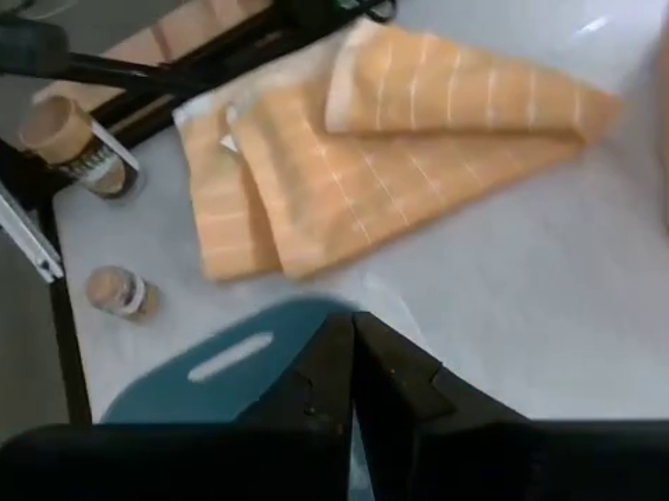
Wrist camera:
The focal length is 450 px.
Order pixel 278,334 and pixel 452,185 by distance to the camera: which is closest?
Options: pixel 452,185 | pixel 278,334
pixel 278,334
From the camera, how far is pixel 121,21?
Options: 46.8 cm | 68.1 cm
68.1 cm
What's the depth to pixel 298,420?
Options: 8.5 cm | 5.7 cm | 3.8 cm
5.7 cm
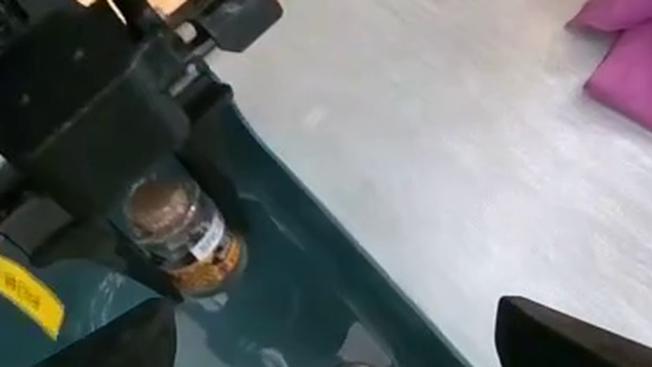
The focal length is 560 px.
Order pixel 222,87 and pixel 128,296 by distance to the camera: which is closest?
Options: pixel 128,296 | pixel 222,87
pixel 222,87
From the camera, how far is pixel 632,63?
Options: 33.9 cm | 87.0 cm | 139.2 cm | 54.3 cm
33.9 cm
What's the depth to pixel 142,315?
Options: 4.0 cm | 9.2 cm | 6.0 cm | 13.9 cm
9.2 cm
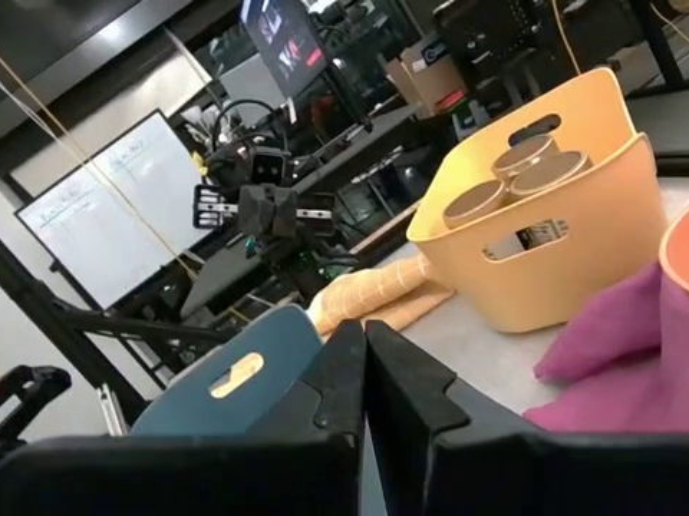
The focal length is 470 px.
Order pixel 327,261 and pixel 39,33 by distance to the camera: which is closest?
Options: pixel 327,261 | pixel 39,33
pixel 327,261
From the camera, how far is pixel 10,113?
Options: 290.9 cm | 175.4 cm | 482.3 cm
290.9 cm
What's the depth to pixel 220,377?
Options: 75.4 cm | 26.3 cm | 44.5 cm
44.5 cm
